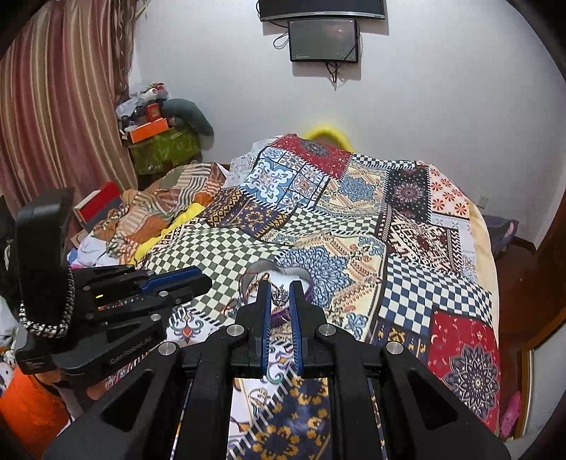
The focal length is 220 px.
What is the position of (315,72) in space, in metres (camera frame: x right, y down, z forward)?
(0.235, -0.957, 1.021)

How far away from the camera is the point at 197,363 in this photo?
6.0 centimetres

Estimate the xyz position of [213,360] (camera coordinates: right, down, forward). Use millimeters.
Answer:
(-20, 41, 61)

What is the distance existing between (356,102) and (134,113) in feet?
5.190

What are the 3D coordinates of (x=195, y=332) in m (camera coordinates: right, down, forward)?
(-0.114, 0.139, 0.274)

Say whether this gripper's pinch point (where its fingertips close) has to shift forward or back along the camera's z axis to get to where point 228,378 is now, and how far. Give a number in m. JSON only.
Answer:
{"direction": "back", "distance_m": 0.072}

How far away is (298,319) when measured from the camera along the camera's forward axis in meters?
0.086

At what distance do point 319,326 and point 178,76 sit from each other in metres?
1.955

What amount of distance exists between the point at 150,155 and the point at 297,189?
4.364 feet

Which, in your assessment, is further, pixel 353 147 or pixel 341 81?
pixel 353 147

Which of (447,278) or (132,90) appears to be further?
(132,90)

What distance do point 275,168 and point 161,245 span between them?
35.6 cm

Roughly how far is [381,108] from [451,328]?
1239mm

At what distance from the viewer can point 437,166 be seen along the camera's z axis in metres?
1.063

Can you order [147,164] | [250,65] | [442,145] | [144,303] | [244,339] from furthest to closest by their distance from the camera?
[147,164], [250,65], [442,145], [144,303], [244,339]

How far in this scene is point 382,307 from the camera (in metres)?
0.239

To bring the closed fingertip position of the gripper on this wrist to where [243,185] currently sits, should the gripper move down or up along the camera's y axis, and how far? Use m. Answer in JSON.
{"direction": "up", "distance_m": 0.159}

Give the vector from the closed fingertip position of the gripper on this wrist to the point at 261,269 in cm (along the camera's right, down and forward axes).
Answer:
(-2.3, 1.5, 19.0)

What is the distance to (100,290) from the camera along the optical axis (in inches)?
5.07

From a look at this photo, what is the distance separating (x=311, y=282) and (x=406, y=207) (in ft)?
1.361

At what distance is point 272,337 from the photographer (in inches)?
9.70

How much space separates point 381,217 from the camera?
421 millimetres

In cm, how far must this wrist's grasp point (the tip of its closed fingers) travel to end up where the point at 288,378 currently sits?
12.6

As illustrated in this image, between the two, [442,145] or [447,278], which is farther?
[442,145]

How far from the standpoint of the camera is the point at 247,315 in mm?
89

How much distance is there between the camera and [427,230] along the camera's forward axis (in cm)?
44.5

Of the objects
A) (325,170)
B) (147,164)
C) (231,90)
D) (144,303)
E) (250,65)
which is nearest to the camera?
(144,303)
